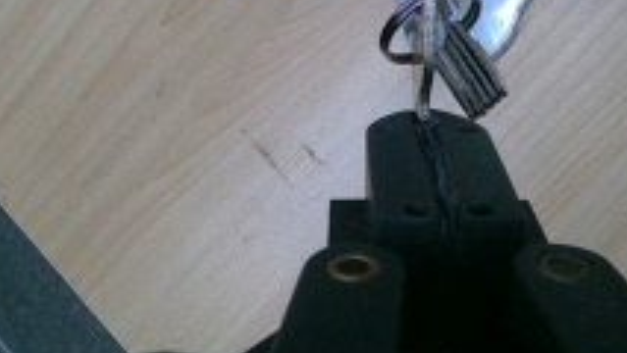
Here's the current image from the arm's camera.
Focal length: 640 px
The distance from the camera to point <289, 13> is 0.345 m.
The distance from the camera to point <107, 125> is 0.384 m.
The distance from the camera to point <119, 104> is 0.381 m.
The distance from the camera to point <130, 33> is 0.375 m.
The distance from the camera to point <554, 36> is 0.304 m.
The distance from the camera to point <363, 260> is 0.076 m.
